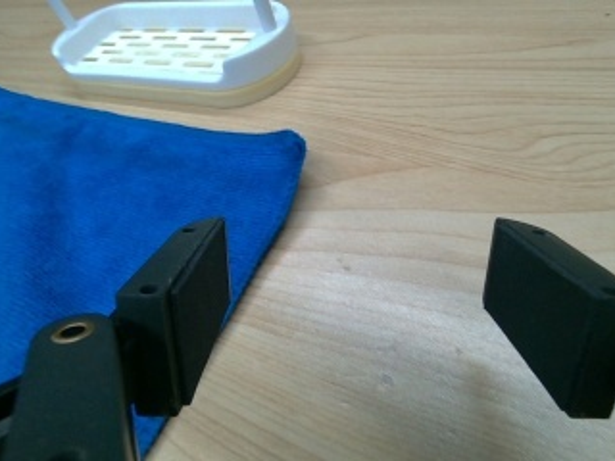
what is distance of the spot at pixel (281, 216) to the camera Roughly 164 millimetres
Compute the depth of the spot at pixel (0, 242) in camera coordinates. Roughly 200 millimetres
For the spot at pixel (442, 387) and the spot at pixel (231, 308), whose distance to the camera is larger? The spot at pixel (231, 308)
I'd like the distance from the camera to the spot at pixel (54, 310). Roughly 167 millimetres
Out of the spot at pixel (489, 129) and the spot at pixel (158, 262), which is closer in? The spot at pixel (158, 262)
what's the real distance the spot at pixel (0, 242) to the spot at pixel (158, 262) Roughly 167 millimetres
